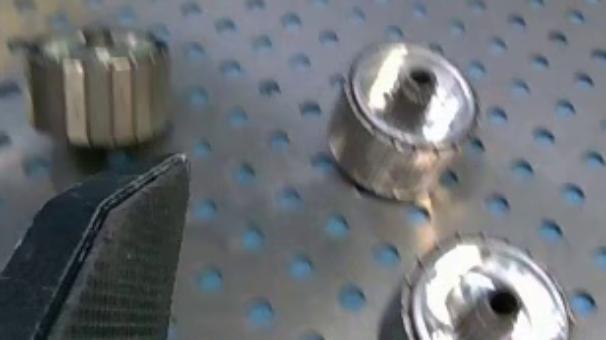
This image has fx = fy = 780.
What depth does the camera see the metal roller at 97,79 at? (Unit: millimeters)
188 millimeters.
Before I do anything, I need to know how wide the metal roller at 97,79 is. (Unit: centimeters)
3.4 centimeters.
